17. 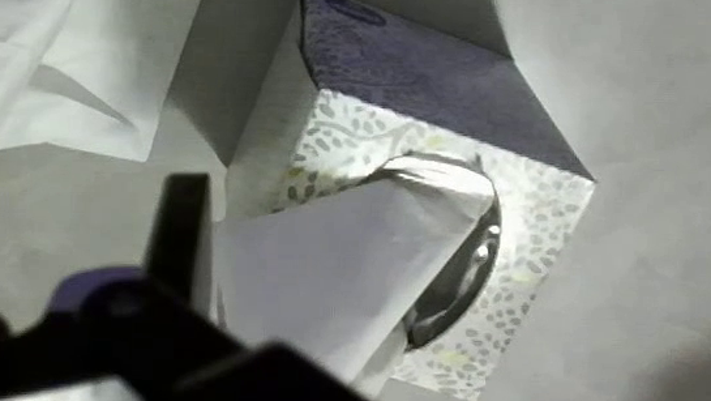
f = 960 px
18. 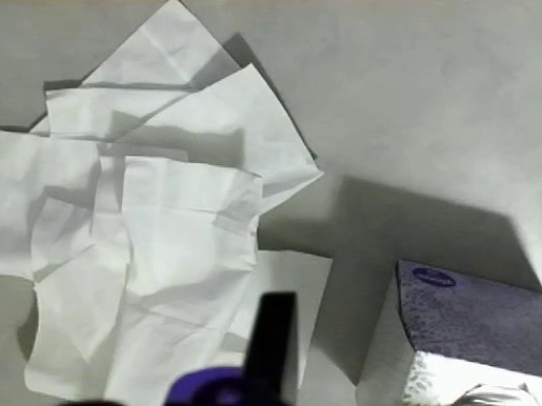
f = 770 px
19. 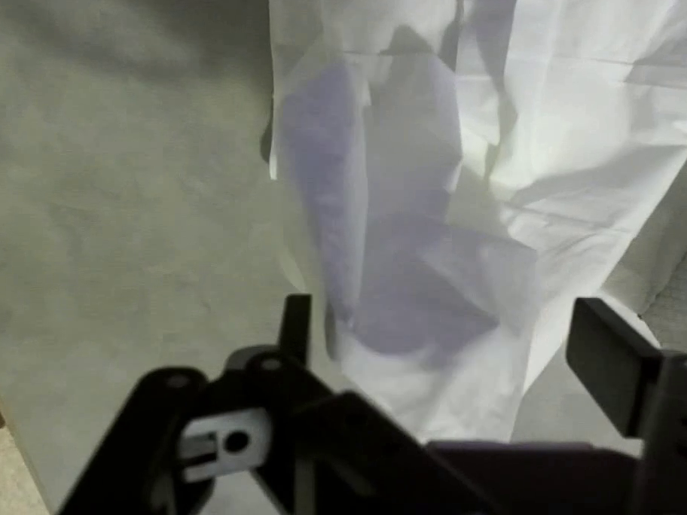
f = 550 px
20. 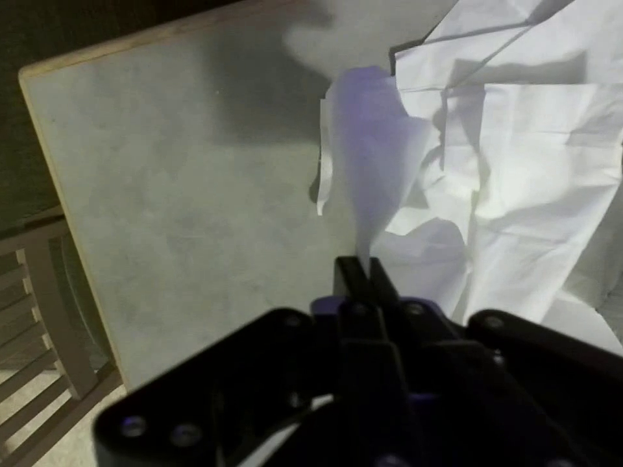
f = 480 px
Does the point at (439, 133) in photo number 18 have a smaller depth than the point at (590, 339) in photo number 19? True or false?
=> false
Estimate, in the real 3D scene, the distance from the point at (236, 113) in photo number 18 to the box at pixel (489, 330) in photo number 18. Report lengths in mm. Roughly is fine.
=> 208
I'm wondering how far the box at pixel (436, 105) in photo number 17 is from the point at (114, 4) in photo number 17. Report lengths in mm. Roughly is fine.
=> 171
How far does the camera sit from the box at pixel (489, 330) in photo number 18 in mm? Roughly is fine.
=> 446
